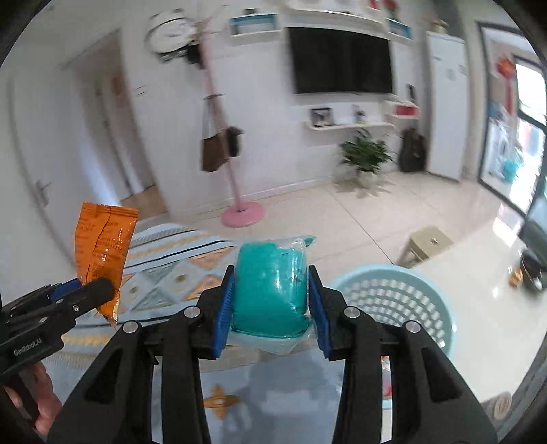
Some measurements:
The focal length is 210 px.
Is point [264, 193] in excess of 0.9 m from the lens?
Yes.
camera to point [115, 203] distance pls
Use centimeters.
204.4 cm.
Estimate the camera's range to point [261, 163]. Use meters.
1.800 m.
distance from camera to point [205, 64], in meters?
1.087 m.
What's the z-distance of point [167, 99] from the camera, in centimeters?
133.1 cm.
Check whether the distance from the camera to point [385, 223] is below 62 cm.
No.
